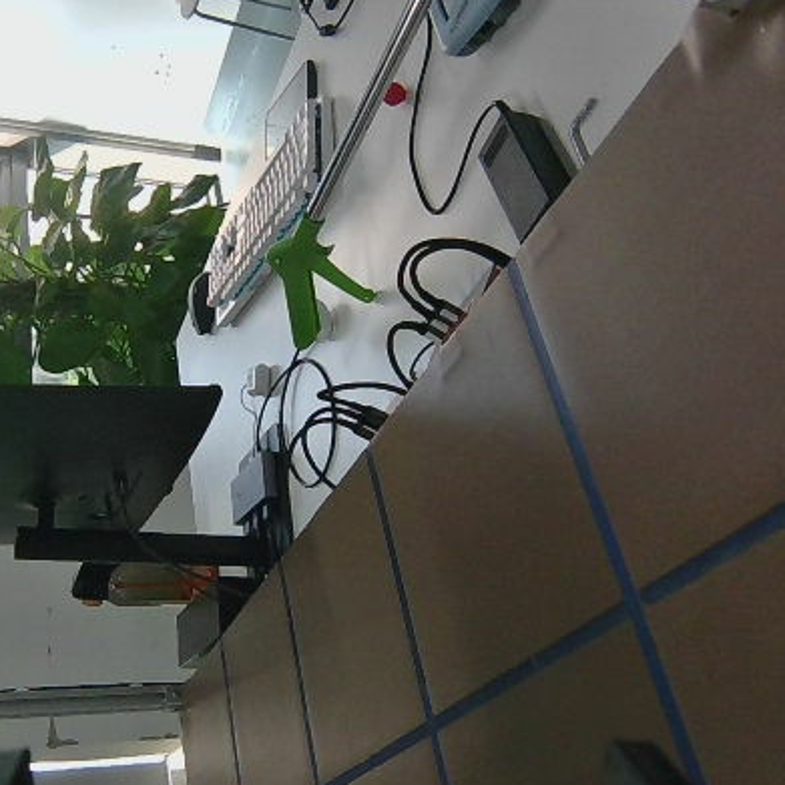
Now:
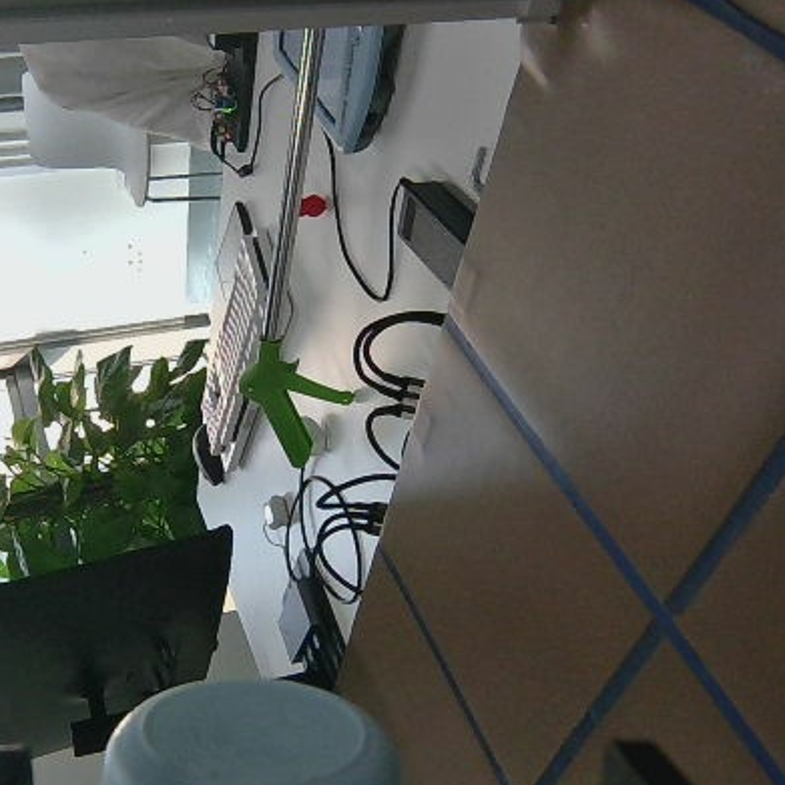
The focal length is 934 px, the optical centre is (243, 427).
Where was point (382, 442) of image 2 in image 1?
[398, 354]
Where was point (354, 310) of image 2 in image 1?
[402, 211]
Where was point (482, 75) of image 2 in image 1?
[619, 25]
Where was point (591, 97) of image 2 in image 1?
[742, 103]
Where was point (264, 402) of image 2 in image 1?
[286, 277]
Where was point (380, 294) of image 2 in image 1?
[435, 206]
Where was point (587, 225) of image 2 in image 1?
[691, 226]
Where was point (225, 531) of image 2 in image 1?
[215, 391]
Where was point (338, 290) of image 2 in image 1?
[390, 185]
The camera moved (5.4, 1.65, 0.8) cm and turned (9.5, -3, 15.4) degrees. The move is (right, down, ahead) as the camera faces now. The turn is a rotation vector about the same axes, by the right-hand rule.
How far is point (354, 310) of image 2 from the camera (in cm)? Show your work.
Same point in image 1: (402, 211)
Lens distortion: small
Corrected for the turn = (402, 211) rotated by (-9.5, 3, -15.4) degrees = (406, 327)
Disparity in x = 406 - 354 = 52 px
Pixels from centre = 406 - 243 = 163 px
Depth = (focal length * move right - pixels from centre * move ahead) / disparity = (934 * 5.4 - 163 * 0.8) / 52 = (5043.6 - 130.4) / 52 = 4913.2 / 52 = 94.5 cm
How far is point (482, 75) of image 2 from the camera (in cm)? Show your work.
Same point in image 1: (619, 25)
Lens distortion: small
Corrected for the turn = (619, 25) rotated by (-9.5, 3, -15.4) degrees = (555, 105)
Disparity in x = 555 - 482 = 73 px
Pixels from centre = 555 - 243 = 312 px
Depth = (focal length * move right - pixels from centre * move ahead) / disparity = (934 * 5.4 - 312 * 0.8) / 73 = (5043.6 - 249.6) / 73 = 4794 / 73 = 65.7 cm
